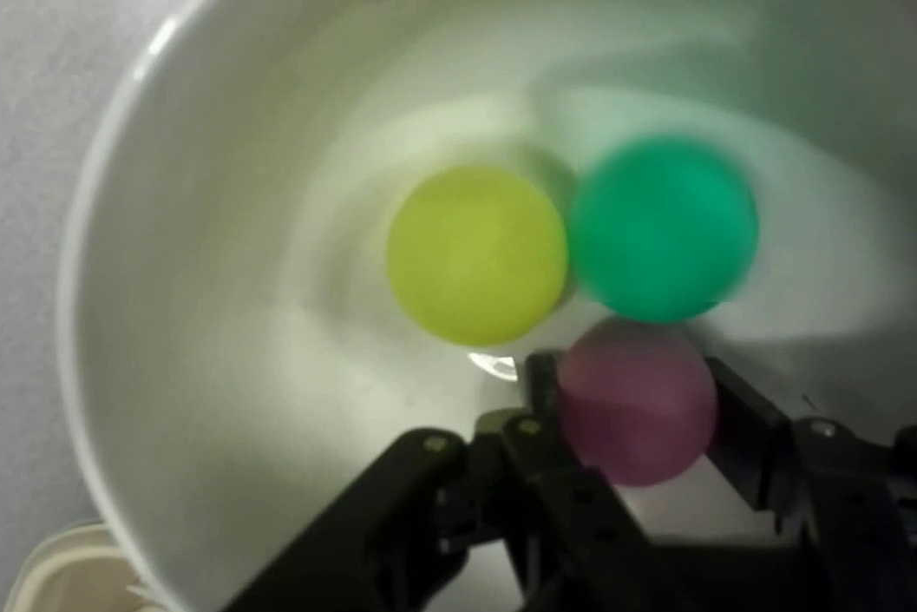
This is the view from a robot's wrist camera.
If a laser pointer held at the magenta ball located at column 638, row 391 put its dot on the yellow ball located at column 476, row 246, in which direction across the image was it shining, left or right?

Left

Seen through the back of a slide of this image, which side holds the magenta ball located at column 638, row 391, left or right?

Left

